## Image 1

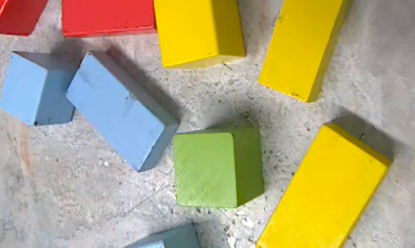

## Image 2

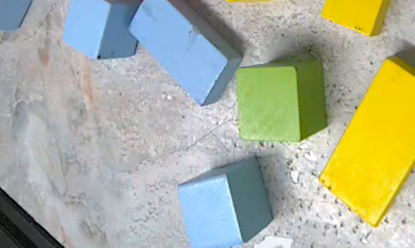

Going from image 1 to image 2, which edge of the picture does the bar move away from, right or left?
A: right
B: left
B
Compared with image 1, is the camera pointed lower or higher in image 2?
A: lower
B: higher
A
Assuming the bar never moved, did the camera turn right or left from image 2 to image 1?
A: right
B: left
A
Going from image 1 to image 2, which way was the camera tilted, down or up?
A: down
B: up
A
